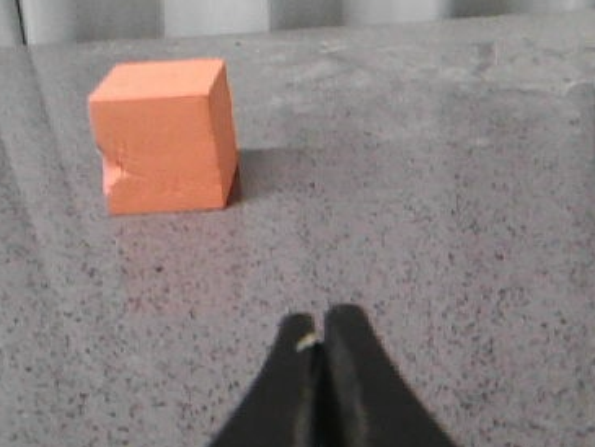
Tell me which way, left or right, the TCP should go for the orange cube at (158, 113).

left

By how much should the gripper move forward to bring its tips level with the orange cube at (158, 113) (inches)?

10.6 inches

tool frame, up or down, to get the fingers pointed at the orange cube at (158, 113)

down

